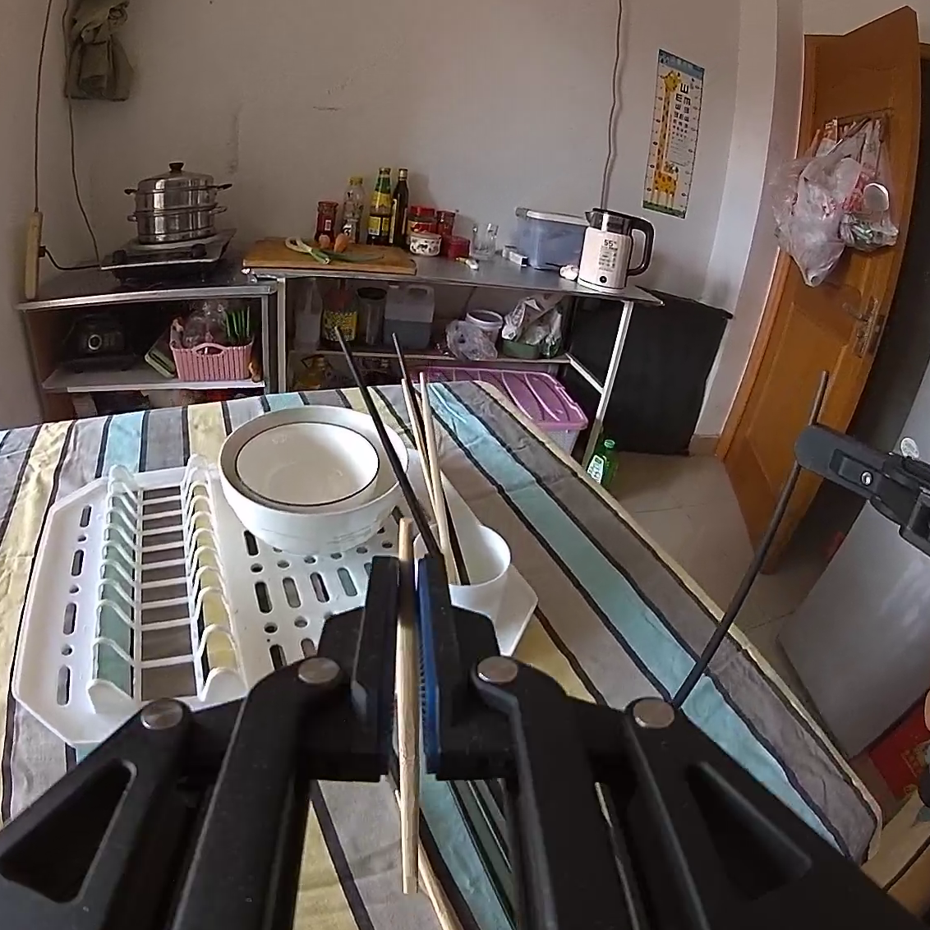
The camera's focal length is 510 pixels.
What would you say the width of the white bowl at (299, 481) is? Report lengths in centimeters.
13.2cm

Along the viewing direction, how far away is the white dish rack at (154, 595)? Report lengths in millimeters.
347mm

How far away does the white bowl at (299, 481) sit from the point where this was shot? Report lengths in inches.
16.6in

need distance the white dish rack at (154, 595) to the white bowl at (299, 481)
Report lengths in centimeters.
15.6cm

